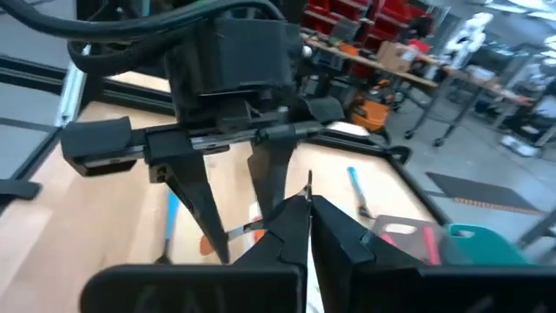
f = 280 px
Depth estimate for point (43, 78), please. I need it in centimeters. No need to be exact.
52
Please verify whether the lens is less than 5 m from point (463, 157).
Yes.
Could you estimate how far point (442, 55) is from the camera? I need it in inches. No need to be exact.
124
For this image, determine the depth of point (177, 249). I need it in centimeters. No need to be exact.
35
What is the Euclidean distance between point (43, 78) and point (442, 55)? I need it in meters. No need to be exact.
3.62
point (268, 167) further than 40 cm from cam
No.
